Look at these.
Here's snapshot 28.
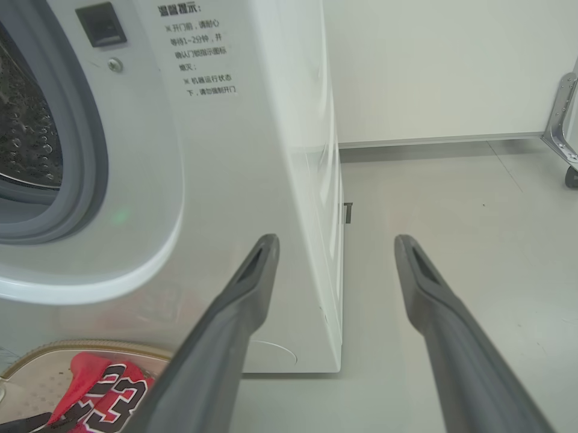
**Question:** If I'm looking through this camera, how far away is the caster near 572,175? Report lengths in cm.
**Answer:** 58.5 centimetres.

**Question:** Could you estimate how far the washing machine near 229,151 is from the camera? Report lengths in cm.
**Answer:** 18.0 centimetres.

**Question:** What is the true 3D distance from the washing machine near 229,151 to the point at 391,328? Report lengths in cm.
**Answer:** 38.7 centimetres.

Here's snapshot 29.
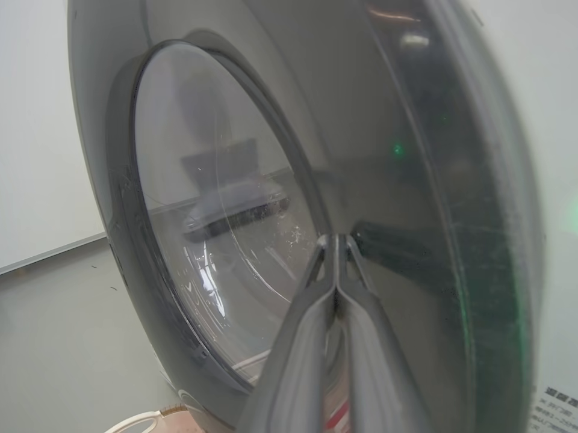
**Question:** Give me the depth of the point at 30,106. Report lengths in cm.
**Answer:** 65.6 centimetres.

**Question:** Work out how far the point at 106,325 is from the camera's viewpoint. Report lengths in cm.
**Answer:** 72.2 centimetres.

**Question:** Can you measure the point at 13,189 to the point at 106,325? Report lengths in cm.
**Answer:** 36.7 centimetres.

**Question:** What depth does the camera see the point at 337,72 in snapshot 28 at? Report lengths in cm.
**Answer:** 66.3 centimetres.

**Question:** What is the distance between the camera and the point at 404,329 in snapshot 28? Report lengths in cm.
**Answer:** 43.7 centimetres.

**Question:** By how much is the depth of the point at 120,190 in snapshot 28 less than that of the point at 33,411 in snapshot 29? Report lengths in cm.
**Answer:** 30.2 centimetres.

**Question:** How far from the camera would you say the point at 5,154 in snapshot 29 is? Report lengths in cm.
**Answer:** 66.0 centimetres.

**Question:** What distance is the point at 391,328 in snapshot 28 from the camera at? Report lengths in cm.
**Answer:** 44.3 centimetres.

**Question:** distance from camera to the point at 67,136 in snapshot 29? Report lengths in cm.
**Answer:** 72.5 centimetres.

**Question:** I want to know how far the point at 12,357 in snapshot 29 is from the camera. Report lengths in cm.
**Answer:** 63.4 centimetres.

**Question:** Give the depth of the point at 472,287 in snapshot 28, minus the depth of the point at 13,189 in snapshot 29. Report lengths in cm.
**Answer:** -23.9 centimetres.

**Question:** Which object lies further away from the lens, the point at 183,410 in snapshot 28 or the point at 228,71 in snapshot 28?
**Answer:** The point at 228,71 in snapshot 28.

